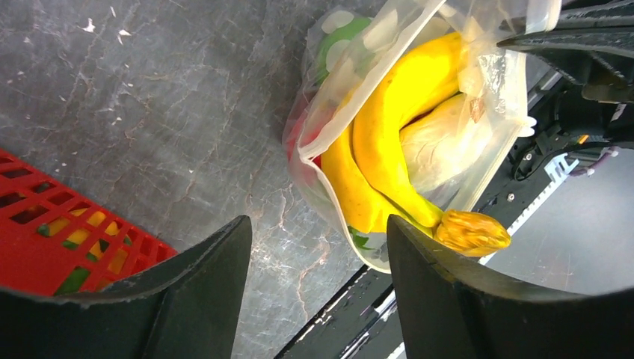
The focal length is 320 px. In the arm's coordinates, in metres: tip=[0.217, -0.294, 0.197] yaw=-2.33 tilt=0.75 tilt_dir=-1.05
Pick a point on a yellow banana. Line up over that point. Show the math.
Yellow banana: at (419, 84)
Where the gripper would land: (271, 168)
Offset right in the picture ≈ 0.073 m
Offset up in the picture ≈ 0.067 m
Picture right, in the arm's axes = (cos(yaw), sin(yaw)) = (cos(-2.33), sin(-2.33)) = (-0.688, -0.725)
Picture up, in the arm's axes = (-sin(yaw), cos(yaw)) = (0.725, -0.688)
Move = offset right × picture right + offset up × picture up = 0.073 × (-0.688, -0.725) + 0.067 × (0.725, -0.688) = (-0.002, -0.099) m
New position = tip + move = (0.217, -0.294) + (-0.002, -0.099) = (0.215, -0.393) m
Length of the move = √((-0.002)² + (-0.099)²) = 0.099 m
Lined up to begin with (within 0.02 m)? 0.099 ≥ 0.02, so no
